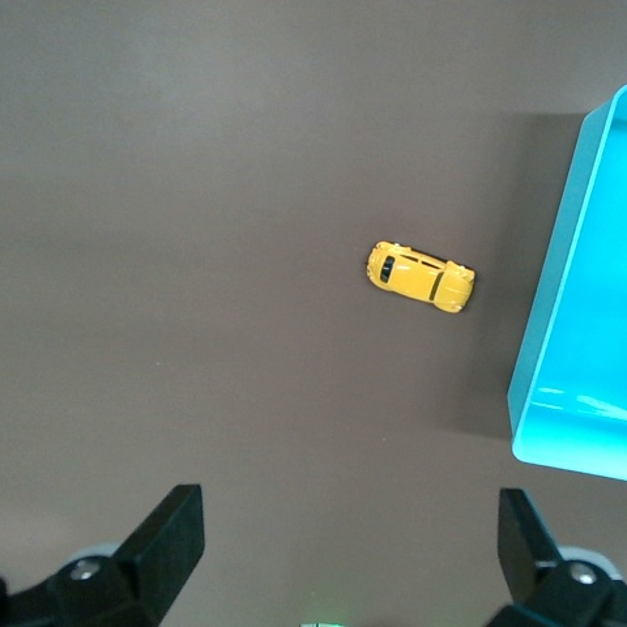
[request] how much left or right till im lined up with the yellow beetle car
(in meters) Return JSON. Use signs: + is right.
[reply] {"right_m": 0.03}
